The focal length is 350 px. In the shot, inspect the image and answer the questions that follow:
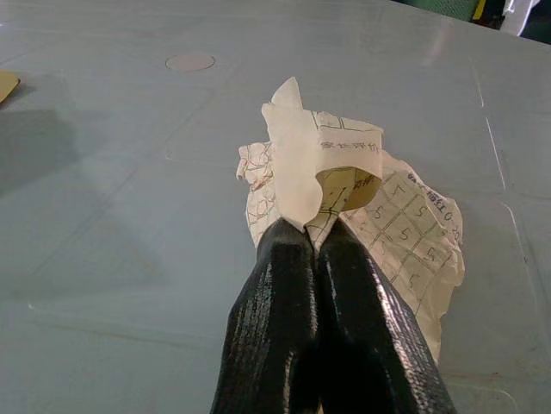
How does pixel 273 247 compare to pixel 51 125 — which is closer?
pixel 273 247

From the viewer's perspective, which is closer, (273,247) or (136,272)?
(273,247)

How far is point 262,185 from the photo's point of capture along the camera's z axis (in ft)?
0.422

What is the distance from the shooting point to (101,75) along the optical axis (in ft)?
0.988

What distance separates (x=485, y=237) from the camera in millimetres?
157

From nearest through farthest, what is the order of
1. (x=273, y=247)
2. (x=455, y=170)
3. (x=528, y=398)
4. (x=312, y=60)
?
(x=273, y=247) → (x=528, y=398) → (x=455, y=170) → (x=312, y=60)

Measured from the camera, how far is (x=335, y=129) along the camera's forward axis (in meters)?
0.094

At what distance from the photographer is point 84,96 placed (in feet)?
0.885

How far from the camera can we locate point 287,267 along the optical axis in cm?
6.6

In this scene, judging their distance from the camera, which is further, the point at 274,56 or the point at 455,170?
the point at 274,56

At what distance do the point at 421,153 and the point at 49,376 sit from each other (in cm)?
21.3

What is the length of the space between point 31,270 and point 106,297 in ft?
0.124

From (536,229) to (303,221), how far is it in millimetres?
142

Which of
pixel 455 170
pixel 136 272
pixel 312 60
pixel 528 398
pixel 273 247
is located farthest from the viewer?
pixel 312 60

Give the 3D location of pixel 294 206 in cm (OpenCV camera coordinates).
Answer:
(0.5, 0.1, 8.6)

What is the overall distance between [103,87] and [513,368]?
30.9 centimetres

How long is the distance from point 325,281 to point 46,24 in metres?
0.488

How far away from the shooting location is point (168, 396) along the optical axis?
0.108m

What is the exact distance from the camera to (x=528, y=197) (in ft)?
0.605

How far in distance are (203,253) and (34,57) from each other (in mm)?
304

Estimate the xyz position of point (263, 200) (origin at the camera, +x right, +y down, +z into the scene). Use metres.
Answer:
(-0.004, 0.000, 0.121)

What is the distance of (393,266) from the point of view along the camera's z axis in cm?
12.1

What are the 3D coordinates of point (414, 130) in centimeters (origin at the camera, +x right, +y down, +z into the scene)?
(9.6, -4.9, 24.1)
